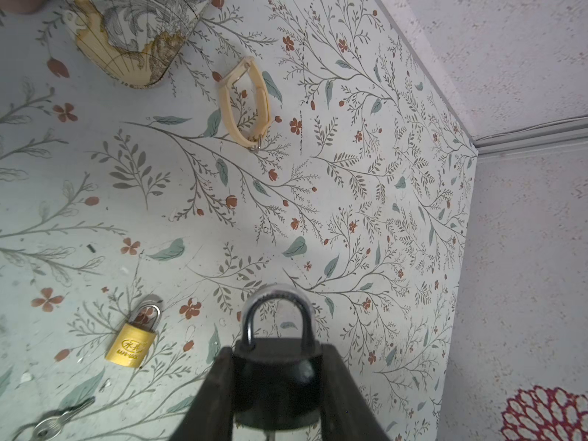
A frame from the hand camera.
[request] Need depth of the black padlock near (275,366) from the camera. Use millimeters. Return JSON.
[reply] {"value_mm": 83}
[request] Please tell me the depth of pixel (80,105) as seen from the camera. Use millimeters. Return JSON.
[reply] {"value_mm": 159}
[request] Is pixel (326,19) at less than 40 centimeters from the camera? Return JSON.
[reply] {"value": true}
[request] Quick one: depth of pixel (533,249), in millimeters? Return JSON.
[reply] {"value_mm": 524}
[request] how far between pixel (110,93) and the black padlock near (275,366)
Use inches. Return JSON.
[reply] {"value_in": 8.0}
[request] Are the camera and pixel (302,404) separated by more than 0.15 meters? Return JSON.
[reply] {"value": false}
